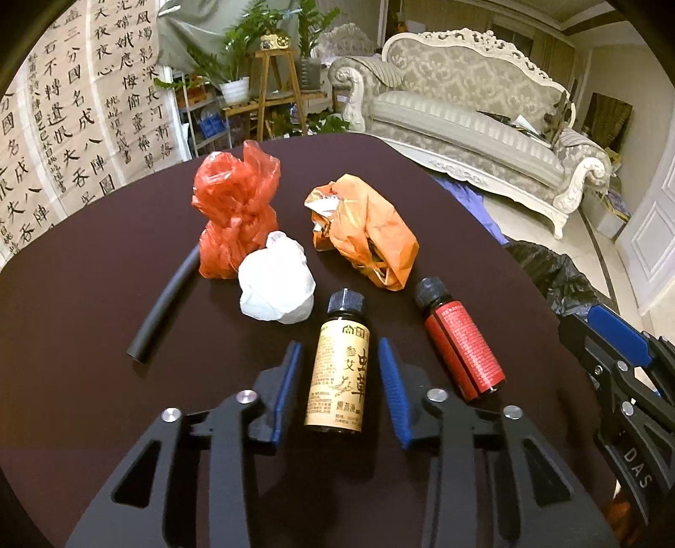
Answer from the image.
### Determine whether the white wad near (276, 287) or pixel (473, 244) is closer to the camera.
the white wad near (276, 287)

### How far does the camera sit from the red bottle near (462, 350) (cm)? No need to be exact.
11 cm

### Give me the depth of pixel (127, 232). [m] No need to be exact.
0.18 m

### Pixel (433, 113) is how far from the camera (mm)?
1174 mm

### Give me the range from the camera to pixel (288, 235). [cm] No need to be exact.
18 cm

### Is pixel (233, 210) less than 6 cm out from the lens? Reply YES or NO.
NO

